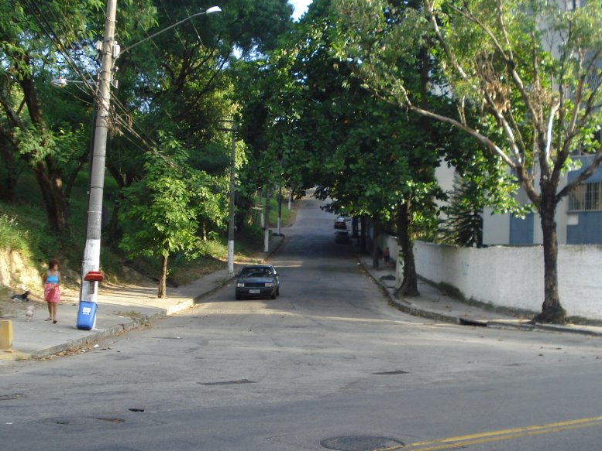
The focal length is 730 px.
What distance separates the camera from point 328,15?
90.8 feet

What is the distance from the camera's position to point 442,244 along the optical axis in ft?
126

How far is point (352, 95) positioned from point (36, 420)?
74.9ft

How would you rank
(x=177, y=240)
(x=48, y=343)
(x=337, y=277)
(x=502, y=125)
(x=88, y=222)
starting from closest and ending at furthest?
(x=48, y=343) → (x=88, y=222) → (x=502, y=125) → (x=177, y=240) → (x=337, y=277)

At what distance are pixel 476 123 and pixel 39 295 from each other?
17.1 metres

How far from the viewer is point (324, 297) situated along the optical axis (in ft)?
104

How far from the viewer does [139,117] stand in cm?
3207

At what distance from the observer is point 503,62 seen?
935 inches

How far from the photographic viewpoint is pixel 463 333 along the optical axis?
20.4m

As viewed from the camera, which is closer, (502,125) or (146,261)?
(502,125)

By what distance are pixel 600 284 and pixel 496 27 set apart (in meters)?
8.45

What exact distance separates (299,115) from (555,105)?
10491 mm

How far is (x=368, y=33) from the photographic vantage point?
75.2 feet

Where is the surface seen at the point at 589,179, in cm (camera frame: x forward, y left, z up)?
(3590, -1410, 223)

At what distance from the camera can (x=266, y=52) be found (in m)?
35.3

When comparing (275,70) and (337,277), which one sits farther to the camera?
(337,277)

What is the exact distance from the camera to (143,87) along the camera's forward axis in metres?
33.3

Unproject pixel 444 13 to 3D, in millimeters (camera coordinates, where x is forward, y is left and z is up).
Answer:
(25351, -4916, 7273)

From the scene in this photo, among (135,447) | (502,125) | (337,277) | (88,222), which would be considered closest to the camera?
(135,447)

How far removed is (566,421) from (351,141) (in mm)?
19589

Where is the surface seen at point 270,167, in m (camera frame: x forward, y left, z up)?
(28.56, 1.21, 2.26)

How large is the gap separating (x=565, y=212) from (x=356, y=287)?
36.3 feet

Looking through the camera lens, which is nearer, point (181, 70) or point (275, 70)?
point (275, 70)
